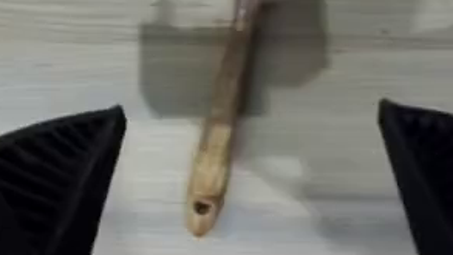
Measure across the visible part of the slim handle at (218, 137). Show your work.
Physical size ≈ 12.9 cm
Edges: (196, 235), (246, 15)
Size in pixels = √((246 − 196)² + (235 − 15)²) = 226 px
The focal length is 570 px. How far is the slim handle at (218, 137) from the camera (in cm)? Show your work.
Depth = focal length × physical size ÷ size in pixels = 570 × 12.9 ÷ 226 = 32.5 cm
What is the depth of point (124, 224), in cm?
33.5
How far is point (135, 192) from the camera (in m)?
0.329
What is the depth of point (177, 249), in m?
0.337
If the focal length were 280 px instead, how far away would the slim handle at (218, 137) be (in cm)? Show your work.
Depth = focal length × physical size ÷ size in pixels = 280 × 12.9 ÷ 226 = 16.0 cm
